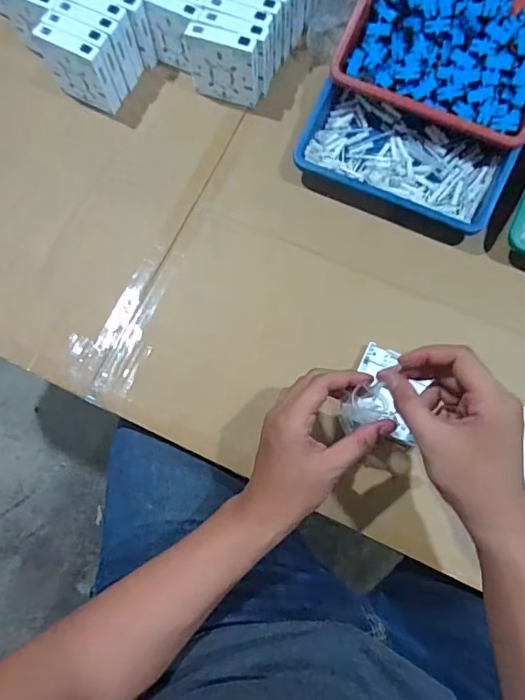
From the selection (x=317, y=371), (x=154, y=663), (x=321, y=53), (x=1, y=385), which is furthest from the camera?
(x=1, y=385)

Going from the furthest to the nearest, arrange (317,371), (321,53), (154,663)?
1. (321,53)
2. (317,371)
3. (154,663)

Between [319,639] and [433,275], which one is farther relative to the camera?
[433,275]

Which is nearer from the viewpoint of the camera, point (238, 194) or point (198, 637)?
point (198, 637)

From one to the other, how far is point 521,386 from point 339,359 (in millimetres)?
213

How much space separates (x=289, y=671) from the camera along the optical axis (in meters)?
0.321

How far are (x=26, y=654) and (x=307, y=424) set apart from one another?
255 mm

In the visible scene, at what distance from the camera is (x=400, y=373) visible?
376mm

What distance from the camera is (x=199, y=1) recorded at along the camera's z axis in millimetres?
564

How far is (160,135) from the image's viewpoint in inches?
24.04

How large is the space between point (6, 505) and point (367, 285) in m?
1.083

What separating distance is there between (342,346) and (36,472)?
0.960 meters

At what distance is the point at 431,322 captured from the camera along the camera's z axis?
584mm

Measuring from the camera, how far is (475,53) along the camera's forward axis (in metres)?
0.527

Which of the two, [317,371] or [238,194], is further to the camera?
[238,194]

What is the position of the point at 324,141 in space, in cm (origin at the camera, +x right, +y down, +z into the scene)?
(7.7, -25.7, 57.6)

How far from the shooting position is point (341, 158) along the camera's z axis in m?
0.574

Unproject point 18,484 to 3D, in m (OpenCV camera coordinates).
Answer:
(-0.628, 0.345, 1.200)

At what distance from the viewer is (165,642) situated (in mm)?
348

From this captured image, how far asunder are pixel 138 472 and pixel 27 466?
2.861 ft

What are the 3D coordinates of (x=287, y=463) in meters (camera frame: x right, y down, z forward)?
(0.020, 0.092, 0.381)

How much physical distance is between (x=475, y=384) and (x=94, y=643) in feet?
1.075

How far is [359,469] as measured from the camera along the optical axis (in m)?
0.484
